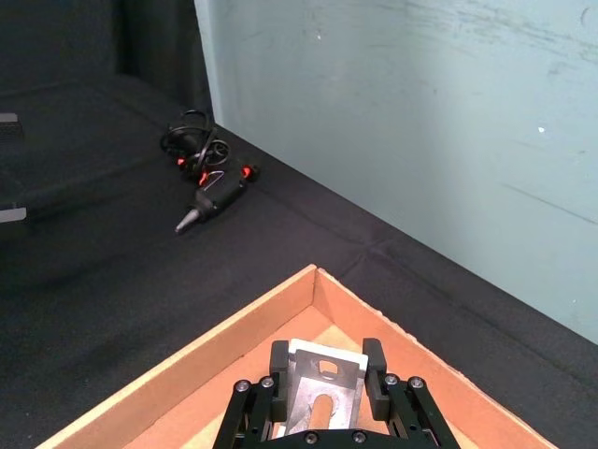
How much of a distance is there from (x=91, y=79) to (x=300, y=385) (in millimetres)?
667

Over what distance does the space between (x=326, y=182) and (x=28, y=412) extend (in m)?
0.69

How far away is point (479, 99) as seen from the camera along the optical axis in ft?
1.71

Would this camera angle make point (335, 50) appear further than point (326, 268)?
Yes

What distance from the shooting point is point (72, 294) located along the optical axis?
0.907 feet

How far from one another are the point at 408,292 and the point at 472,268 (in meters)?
0.41

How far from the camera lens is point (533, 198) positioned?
1.718 ft

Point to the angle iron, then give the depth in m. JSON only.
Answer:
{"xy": [322, 385], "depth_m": 0.155}

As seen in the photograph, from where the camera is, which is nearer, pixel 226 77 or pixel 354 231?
pixel 354 231

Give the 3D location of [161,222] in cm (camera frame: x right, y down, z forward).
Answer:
(-13.1, -0.3, 35.0)

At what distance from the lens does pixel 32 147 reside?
0.43m

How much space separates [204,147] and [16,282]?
0.643 feet

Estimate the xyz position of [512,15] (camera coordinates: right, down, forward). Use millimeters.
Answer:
(265, -260, 451)

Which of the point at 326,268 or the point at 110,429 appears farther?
the point at 326,268

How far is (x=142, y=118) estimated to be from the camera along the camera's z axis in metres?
0.52

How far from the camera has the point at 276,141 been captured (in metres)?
0.90

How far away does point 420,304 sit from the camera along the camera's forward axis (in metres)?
0.30

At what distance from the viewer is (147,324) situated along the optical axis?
26.4cm
